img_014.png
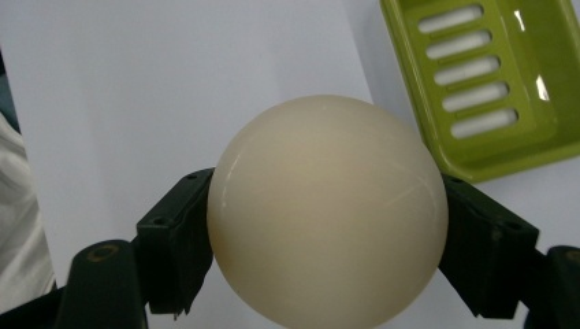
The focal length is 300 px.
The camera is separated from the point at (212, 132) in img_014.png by 19.7 cm.
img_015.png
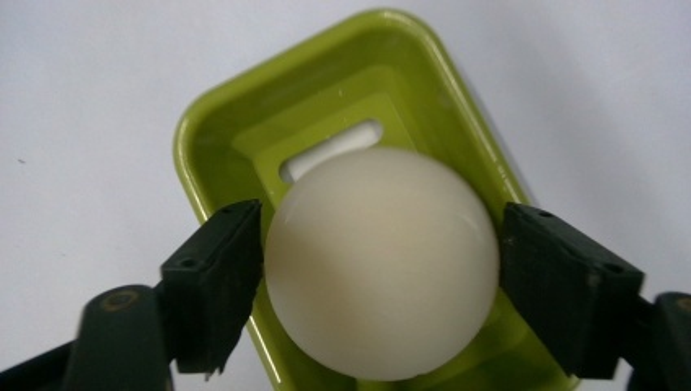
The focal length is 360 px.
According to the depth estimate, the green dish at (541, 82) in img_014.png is 17.5 cm from the camera.
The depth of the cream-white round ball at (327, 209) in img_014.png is 7.3 cm.
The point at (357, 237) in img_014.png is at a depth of 7.3 cm.
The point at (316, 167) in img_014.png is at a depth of 7.2 cm.
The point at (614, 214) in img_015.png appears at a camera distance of 13.1 cm.
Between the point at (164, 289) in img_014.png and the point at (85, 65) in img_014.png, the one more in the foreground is the point at (164, 289) in img_014.png.
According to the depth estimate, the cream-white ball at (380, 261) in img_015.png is 9.5 cm from the camera.
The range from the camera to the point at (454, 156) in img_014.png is 17.8 cm.
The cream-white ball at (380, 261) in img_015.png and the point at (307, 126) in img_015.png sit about 6.4 cm from each other.
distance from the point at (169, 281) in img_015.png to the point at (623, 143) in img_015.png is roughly 15.7 cm
